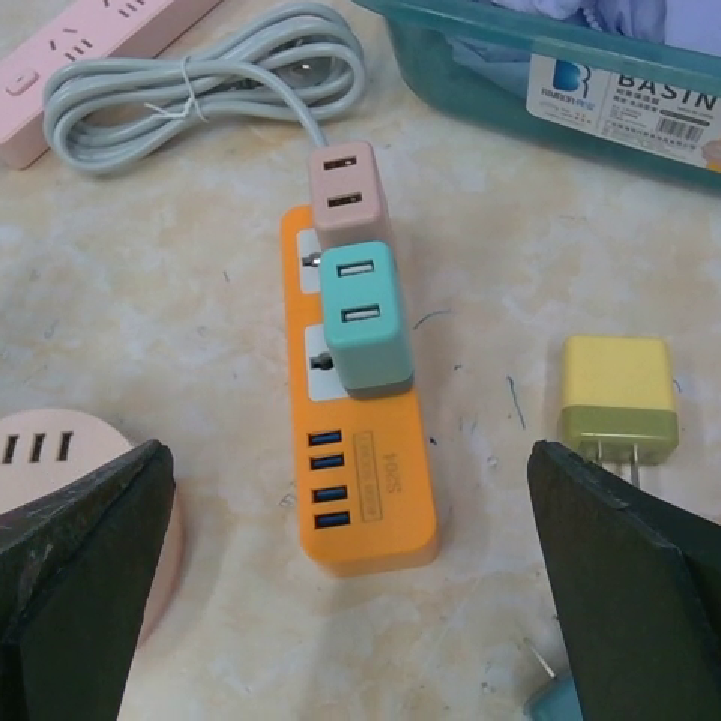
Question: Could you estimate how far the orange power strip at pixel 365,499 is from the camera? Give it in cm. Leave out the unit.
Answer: 23.2

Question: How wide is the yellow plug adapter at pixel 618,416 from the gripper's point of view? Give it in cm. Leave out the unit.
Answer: 4.1

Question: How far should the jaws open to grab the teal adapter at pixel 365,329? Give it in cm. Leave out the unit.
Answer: 2.6

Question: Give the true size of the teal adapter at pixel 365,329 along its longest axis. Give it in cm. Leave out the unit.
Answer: 5.4

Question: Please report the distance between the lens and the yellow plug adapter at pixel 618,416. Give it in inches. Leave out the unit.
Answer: 9.3

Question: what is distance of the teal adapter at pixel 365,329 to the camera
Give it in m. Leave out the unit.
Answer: 0.210

